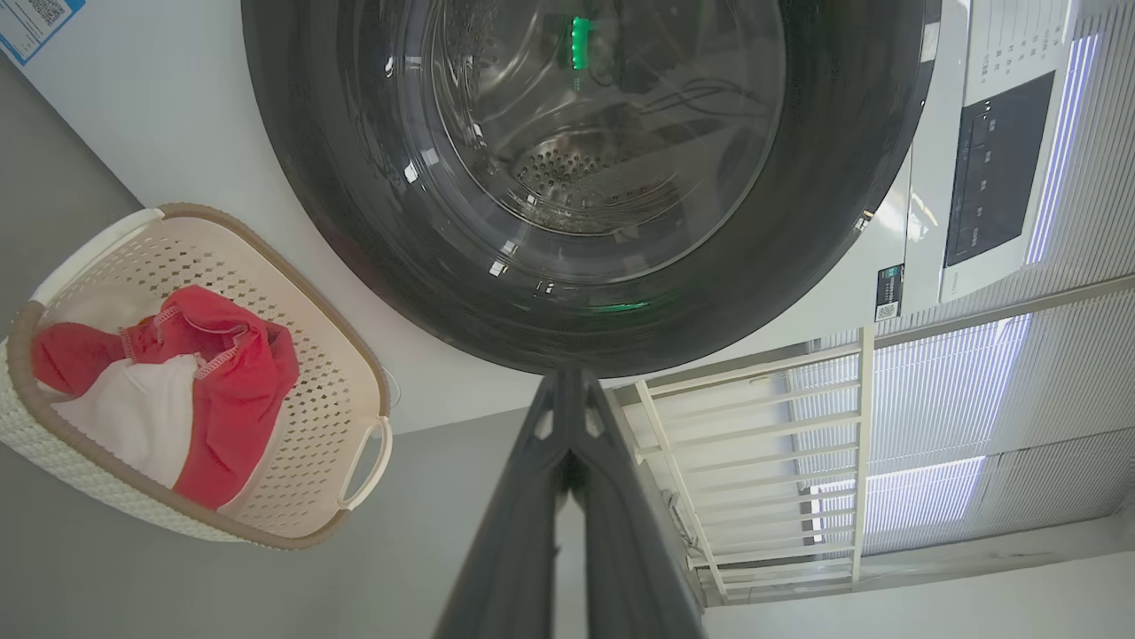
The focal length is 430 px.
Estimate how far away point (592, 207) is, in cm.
42.6
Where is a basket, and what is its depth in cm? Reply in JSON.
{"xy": [179, 245], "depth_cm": 37.2}
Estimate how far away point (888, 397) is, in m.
1.719
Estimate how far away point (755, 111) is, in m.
0.334
